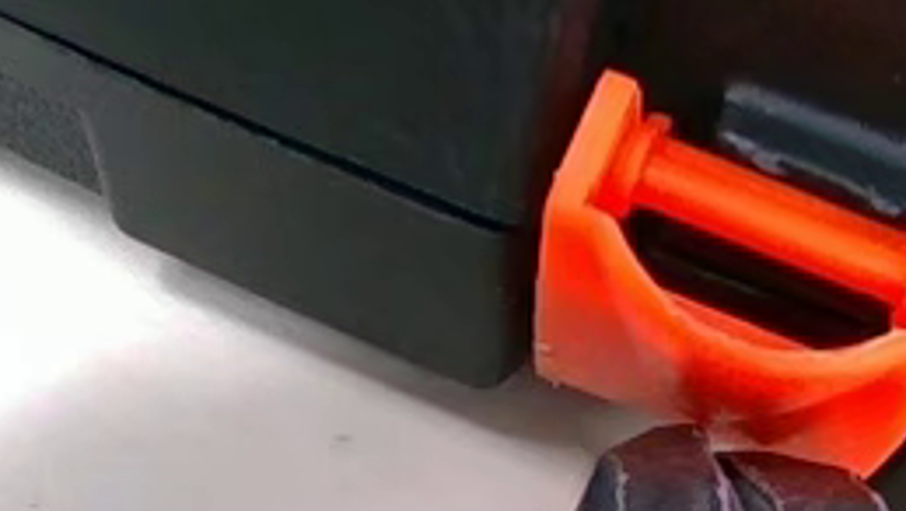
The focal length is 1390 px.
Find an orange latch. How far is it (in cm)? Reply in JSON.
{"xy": [711, 292], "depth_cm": 8.9}
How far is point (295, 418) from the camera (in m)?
0.123
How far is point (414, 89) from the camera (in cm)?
9.1
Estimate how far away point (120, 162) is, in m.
0.113
